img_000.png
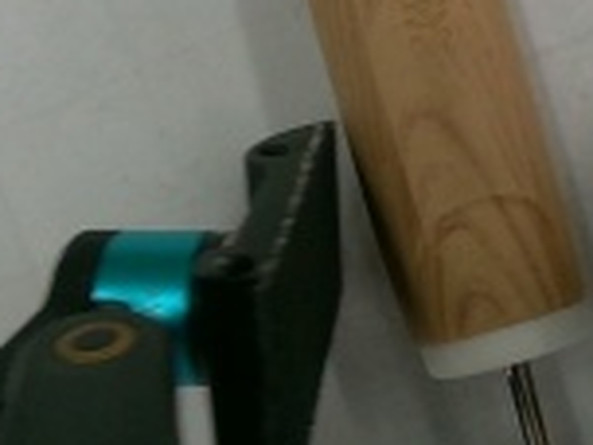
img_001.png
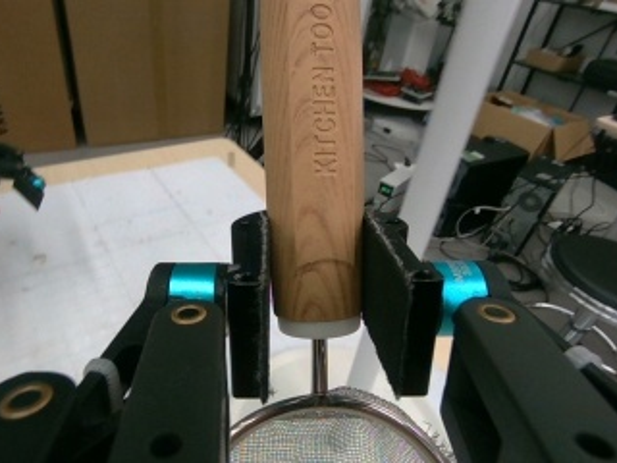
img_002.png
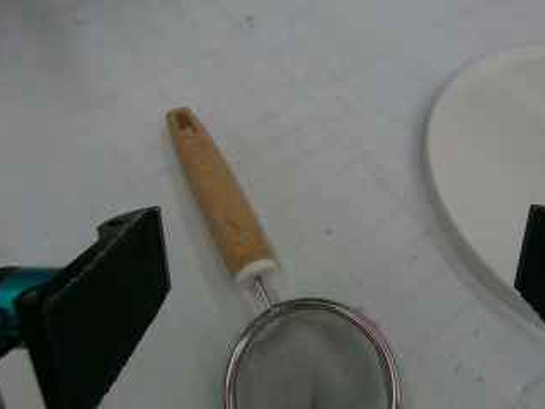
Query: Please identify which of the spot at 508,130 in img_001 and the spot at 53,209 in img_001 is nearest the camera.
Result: the spot at 53,209 in img_001
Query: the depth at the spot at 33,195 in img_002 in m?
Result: 0.220 m
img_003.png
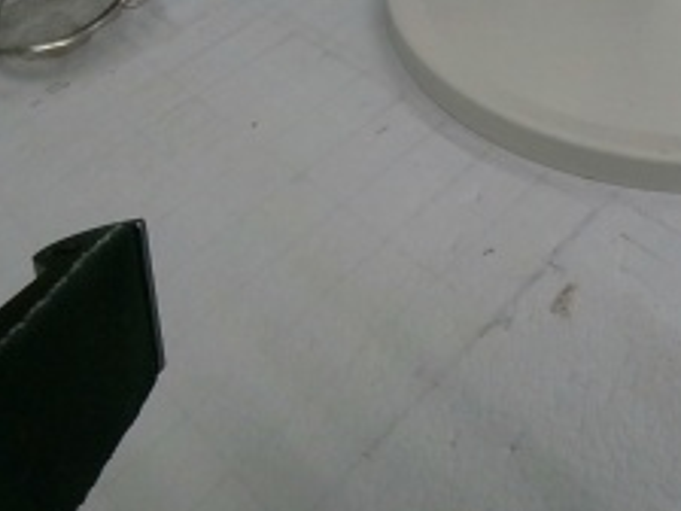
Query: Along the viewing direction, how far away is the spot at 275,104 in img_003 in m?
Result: 0.230 m
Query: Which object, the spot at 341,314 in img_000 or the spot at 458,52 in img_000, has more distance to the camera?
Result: the spot at 341,314 in img_000
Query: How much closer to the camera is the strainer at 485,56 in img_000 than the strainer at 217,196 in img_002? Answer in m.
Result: 0.098 m
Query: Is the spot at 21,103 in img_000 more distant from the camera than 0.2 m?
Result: nope
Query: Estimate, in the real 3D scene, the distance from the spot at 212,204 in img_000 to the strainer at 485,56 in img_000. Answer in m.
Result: 0.042 m
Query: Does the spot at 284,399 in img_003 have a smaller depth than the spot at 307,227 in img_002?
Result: yep
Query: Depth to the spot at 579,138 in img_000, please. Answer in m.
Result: 0.104 m
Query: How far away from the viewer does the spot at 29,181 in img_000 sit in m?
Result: 0.119 m
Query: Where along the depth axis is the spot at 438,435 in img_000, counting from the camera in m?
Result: 0.108 m
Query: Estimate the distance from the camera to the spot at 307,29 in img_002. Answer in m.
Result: 0.280 m
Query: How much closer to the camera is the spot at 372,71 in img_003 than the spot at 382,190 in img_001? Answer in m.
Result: 1.650 m
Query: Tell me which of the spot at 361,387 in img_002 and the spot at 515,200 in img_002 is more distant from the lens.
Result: the spot at 515,200 in img_002
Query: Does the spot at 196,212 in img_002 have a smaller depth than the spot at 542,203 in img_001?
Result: yep
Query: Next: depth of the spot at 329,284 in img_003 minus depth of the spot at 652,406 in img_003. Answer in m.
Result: 0.034 m
